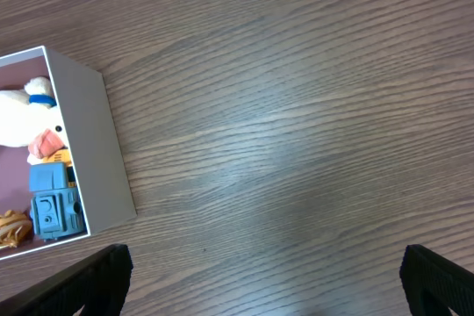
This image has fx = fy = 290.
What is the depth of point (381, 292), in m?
0.345
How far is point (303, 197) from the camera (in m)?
0.351
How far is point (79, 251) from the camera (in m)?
0.365
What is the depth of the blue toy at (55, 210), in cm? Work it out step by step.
Physical size ≈ 7.8 cm
Endpoints: (47, 163), (60, 236)
Size in pixels = √((60 - 47)² + (236 - 163)²) = 74 px
Depth = focal length · physical size / size in pixels = 290 · 7.8 / 74 = 30.6 cm
